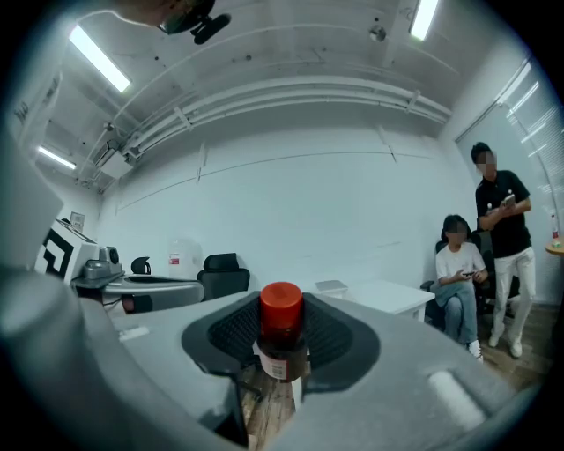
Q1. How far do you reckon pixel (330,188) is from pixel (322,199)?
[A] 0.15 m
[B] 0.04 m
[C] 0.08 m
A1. A

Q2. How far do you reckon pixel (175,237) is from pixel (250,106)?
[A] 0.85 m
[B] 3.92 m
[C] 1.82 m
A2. C

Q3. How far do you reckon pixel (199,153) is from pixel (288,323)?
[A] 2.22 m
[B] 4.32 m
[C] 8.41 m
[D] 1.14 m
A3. A

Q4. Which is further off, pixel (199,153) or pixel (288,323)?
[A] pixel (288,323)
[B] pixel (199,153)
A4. B

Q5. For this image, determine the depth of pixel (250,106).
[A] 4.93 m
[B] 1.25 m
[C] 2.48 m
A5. B

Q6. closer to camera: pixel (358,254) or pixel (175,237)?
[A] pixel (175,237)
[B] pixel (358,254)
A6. B

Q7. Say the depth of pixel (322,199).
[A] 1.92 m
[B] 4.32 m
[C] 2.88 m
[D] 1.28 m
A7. D

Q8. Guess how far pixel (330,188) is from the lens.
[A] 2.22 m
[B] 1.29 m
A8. B

